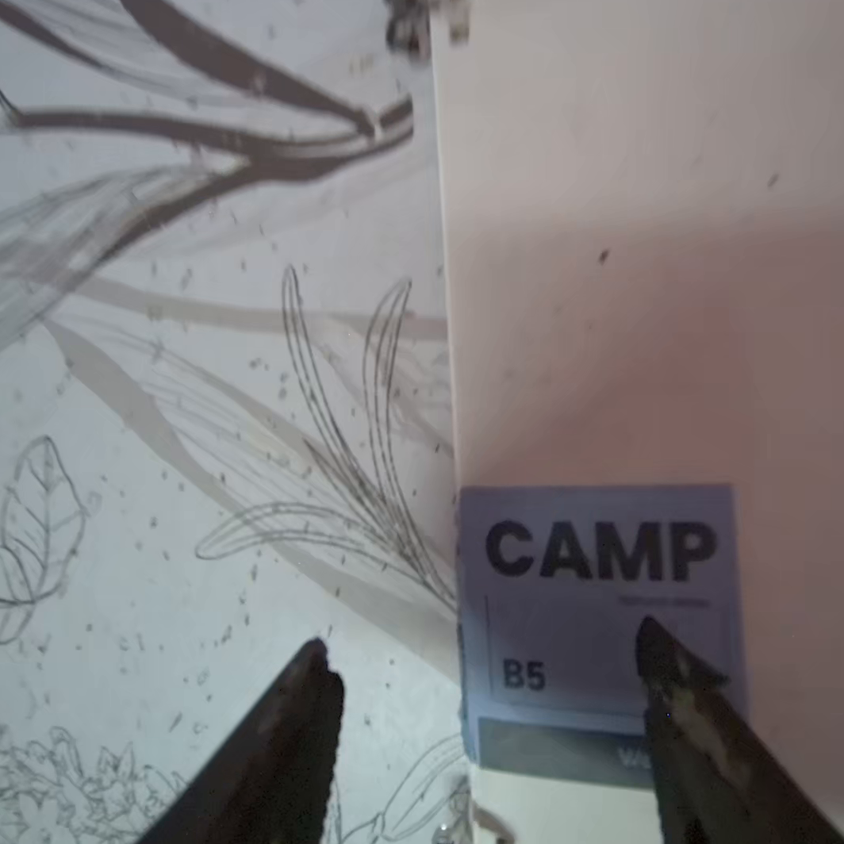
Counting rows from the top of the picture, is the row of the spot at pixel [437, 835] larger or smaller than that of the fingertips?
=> The row number is larger for the spot at pixel [437, 835].
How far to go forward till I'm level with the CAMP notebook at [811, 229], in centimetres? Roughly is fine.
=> 4 centimetres more.
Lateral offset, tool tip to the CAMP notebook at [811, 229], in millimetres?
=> Around 63 millimetres to the right.
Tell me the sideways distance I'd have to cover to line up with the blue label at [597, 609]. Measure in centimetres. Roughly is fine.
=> About 2 centimetres to the right.
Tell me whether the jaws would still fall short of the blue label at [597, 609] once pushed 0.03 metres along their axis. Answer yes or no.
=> no
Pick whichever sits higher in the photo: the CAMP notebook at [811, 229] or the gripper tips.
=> The CAMP notebook at [811, 229] is higher in the photo.
